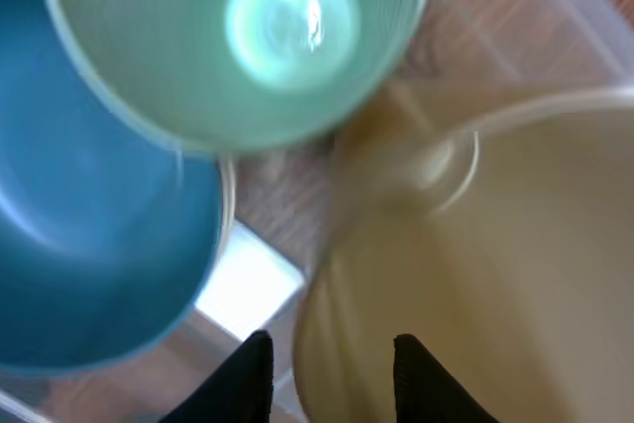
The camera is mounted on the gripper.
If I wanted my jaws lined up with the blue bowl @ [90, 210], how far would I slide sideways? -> 13.6 centimetres to the left, more or less.
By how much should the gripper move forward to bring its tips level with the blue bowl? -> 11.9 centimetres in the pointing direction.
